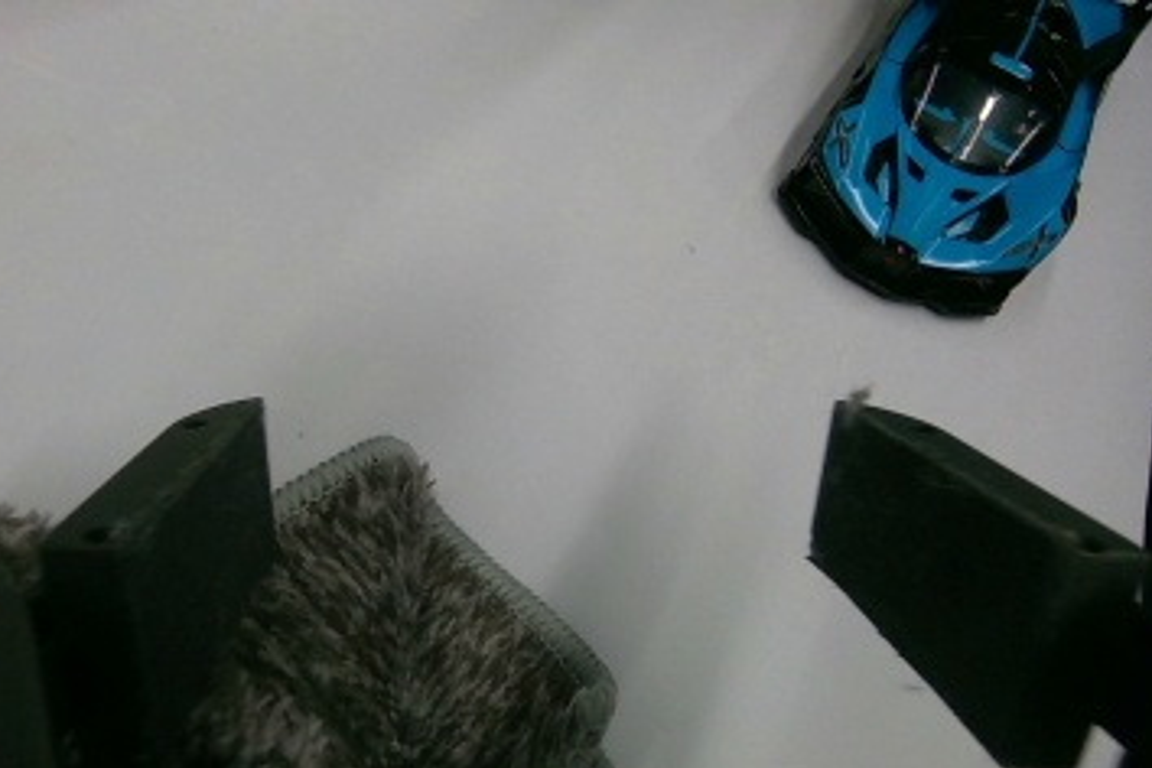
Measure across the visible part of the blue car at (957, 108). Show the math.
Actual size ≈ 6.4 cm
Opposite edges: (872, 52), (1076, 186)
Size in the image = √((1076 − 872)² + (186 − 52)²) = 244 px
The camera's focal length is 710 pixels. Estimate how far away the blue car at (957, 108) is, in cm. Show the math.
Depth = focal length × actual size / size in the image = 710 × 6.4 / 244 = 18.6 cm
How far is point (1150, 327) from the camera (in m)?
0.199
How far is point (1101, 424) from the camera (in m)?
0.182
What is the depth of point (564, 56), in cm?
22.1
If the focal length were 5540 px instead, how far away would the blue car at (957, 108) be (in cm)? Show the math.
Depth = focal length × actual size / size in the image = 5540 × 6.4 / 244 = 145.3 cm
